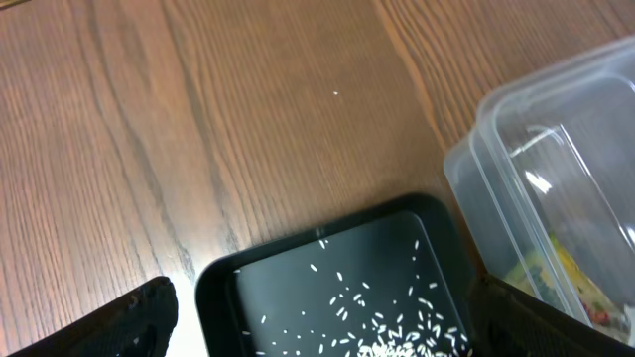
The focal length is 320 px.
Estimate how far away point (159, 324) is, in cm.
8.7
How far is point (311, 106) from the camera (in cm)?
28.7
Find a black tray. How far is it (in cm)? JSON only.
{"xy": [268, 312], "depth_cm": 25.4}
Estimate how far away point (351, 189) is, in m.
0.27
